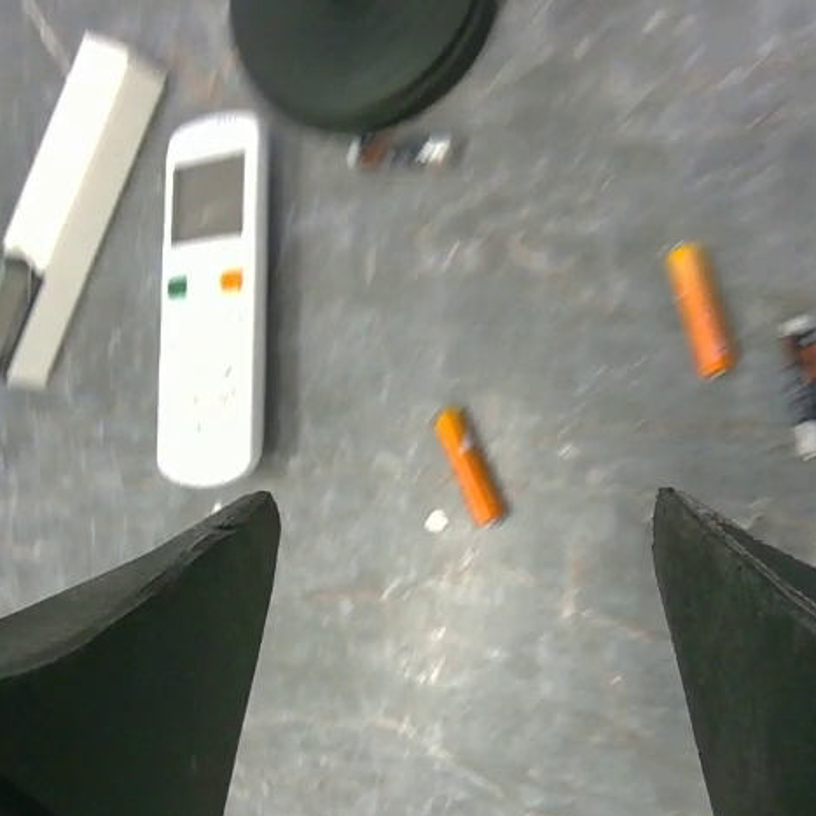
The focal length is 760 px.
<question>How big is the gap between the gripper tips and the dark battery at (799, 332)? (Unit: cm)</question>
<answer>Approx. 14.0 cm.</answer>
<question>Which of the orange battery at (449, 427) and the white remote control at (214, 262) has the smaller distance to the fingertips?</question>
<answer>The orange battery.</answer>
